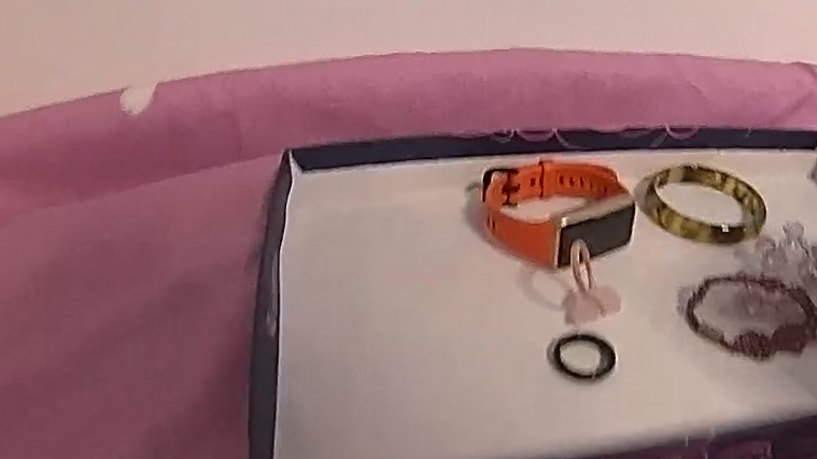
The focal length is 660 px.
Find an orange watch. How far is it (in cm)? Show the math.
Location: (603, 227)
Endpoints: (483, 213), (635, 213)
Apparent size = 635 - 483 = 152 px
True size ≈ 6.4 cm
Depth = focal length * true size / apparent size = 660 * 6.4 / 152 = 27.8 cm
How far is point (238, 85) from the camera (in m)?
0.334
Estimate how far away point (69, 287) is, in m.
0.251
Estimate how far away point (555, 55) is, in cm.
36.9
